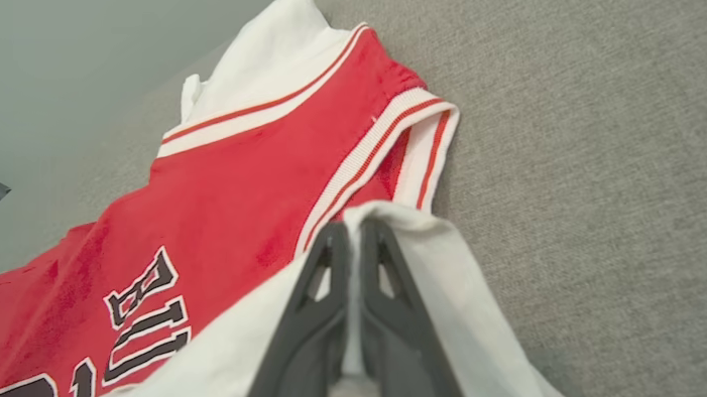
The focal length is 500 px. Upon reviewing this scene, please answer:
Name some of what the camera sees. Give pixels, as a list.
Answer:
- white sleeve (436,306)

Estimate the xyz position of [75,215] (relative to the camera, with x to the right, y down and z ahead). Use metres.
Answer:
(-0.216, 0.013, 0.378)

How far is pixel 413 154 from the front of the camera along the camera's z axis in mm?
203

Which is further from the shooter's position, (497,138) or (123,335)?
(123,335)

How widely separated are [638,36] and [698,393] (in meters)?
0.123

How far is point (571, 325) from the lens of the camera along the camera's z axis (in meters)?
0.145

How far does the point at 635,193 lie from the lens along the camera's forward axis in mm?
154

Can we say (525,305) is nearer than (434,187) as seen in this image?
Yes

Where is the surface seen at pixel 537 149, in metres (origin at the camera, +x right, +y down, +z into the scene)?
(0.066, -0.018, 0.179)

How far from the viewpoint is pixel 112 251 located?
282mm

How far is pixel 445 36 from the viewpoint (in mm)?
239

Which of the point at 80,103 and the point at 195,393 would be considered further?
the point at 80,103

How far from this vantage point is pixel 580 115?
177 mm

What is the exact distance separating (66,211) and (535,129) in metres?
0.372

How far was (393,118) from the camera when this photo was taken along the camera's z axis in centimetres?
20.8

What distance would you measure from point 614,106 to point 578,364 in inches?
3.47

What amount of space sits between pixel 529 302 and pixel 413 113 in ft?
0.291

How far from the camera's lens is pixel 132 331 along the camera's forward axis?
0.238 m
